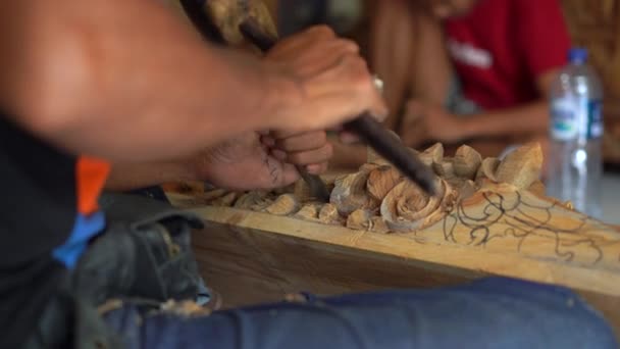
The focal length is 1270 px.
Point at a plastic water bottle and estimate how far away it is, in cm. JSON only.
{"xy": [575, 136], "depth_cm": 182.2}
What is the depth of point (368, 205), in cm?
107.5
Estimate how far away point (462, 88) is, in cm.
203.8
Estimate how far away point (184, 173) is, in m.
1.109
